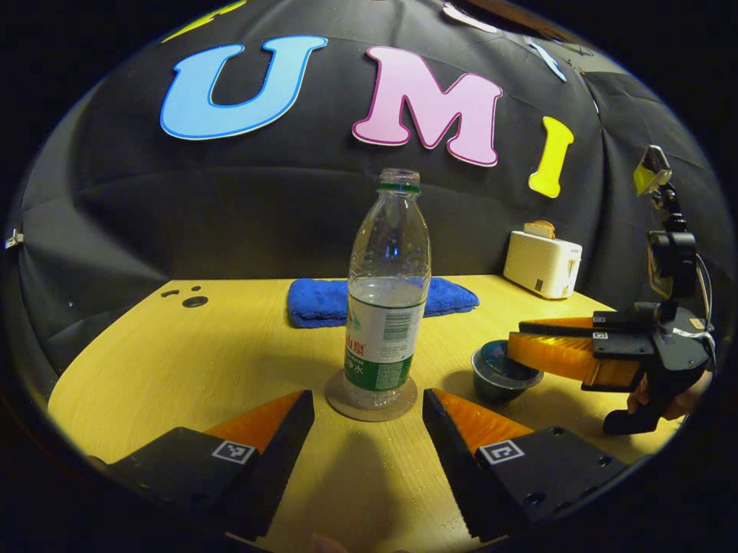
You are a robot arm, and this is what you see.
Estimate the bottle's real width, not how big it looks in the image.

About 5.4 centimeters across.

what depth is the bottle at

Around 15.6 centimeters.

Quick one: depth of the teacup?

Depth: 18.1 centimeters.

